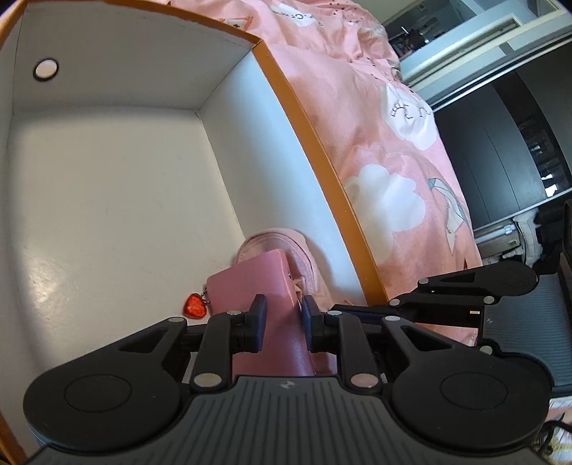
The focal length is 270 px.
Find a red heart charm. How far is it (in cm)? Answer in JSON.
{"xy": [195, 306], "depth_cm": 19.1}
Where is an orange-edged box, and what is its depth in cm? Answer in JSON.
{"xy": [311, 143], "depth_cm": 19.0}
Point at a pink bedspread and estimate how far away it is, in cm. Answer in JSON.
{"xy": [393, 161], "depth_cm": 32.1}
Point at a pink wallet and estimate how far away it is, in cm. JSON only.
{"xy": [261, 286], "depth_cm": 16.2}
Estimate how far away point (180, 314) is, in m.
0.189
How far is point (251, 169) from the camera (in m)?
0.238
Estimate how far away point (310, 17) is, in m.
0.500
